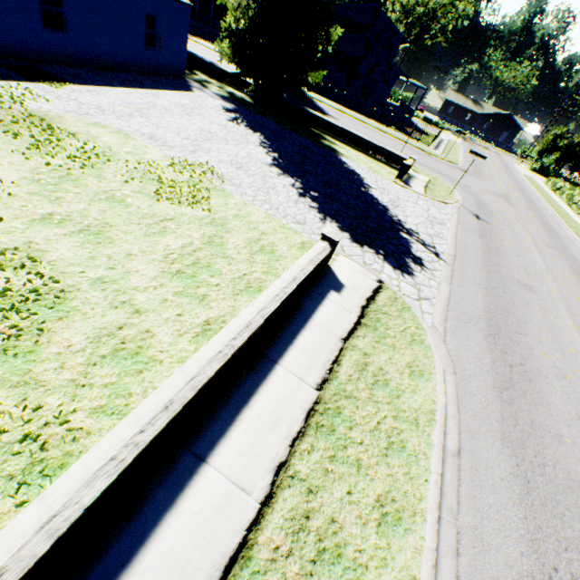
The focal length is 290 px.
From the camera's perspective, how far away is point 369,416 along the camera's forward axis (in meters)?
4.64

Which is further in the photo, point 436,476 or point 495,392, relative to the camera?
point 495,392

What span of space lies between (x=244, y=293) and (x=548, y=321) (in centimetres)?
1005

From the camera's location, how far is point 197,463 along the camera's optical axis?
136 inches

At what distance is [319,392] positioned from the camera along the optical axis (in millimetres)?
4676

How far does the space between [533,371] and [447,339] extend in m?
2.37

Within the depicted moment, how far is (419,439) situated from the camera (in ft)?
15.2

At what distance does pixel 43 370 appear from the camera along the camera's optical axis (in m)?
3.74

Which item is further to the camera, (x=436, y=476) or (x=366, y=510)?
(x=436, y=476)

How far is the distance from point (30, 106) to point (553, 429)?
16034 mm

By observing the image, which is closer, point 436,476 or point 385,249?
point 436,476

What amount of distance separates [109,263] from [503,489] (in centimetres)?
769

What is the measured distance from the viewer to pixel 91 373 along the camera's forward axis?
389cm

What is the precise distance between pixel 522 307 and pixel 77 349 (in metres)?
12.0

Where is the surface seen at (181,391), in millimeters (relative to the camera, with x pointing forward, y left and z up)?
(3264, 1219, -1137)

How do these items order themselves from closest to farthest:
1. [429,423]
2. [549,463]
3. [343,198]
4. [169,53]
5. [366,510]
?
[366,510]
[429,423]
[549,463]
[343,198]
[169,53]

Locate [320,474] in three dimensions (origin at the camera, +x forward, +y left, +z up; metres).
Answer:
(3.79, -0.40, -2.41)

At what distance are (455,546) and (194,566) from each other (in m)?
3.30

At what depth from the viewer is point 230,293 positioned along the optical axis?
581cm

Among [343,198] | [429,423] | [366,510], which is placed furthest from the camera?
[343,198]

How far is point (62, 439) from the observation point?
3287 mm

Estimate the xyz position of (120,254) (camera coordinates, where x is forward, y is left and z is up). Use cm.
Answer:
(563, 328, 69)

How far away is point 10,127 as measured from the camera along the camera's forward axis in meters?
7.50
